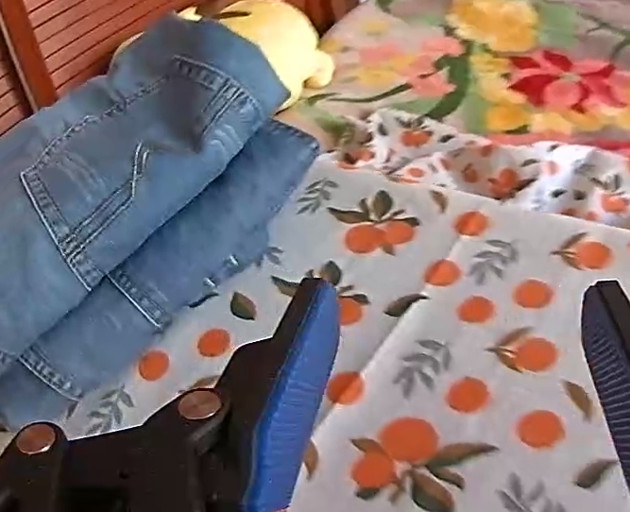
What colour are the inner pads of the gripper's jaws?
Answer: Blue
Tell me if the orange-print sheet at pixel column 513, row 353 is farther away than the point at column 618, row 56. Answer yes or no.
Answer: No.
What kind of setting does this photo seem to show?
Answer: It looks like a bed or similar soft surface covered with patterned fabrics, beside reddish-brown slatted panels.
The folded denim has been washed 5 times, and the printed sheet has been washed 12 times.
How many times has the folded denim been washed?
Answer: The folded denim has been washed 5 times.
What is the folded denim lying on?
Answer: A white sheet with a fruit print
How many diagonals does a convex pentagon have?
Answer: A convex pentagon has five diagonals.
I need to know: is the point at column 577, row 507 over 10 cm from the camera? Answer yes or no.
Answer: Yes.
